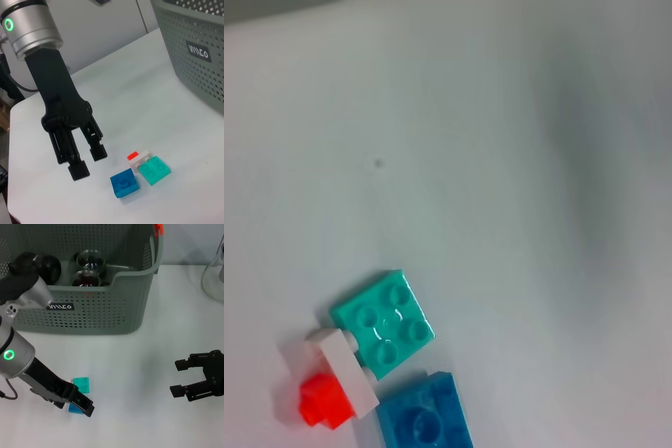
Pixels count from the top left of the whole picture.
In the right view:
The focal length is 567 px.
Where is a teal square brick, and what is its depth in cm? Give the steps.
Position in the image: (385, 323)
Edges: (357, 340), (416, 300)
Size in the image = sqrt((416 - 357)^2 + (340 - 300)^2) = 71 px
Physical size: about 2.8 cm
Distance = focal length * physical size / size in the image = 567 * 2.8 / 71 = 22.4 cm
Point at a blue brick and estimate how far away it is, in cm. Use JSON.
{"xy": [426, 424], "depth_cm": 21.7}
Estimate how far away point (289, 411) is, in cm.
20.0
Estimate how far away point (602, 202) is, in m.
0.293
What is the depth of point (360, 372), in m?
0.201
